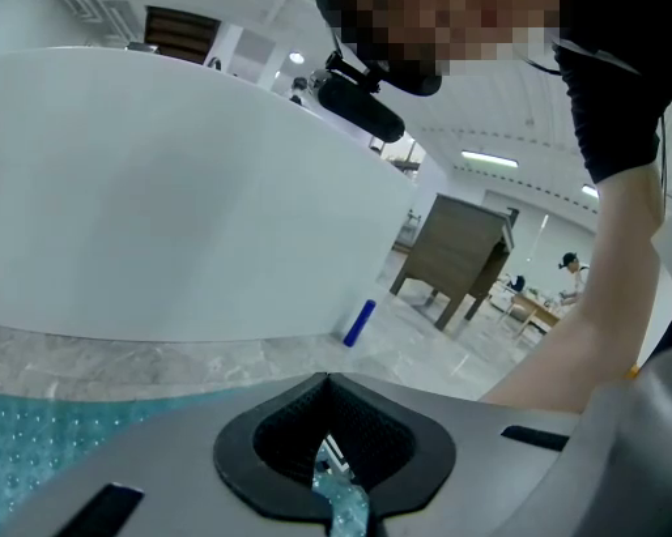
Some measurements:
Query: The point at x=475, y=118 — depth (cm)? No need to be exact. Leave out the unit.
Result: 264
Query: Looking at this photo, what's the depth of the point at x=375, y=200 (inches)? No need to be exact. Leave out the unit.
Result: 20
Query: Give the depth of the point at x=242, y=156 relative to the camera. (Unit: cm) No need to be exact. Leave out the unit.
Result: 30
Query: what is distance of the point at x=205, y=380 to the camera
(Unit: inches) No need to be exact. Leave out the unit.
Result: 13
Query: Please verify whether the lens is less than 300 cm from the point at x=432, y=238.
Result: Yes.
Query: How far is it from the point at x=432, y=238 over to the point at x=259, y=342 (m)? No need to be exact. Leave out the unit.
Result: 1.18
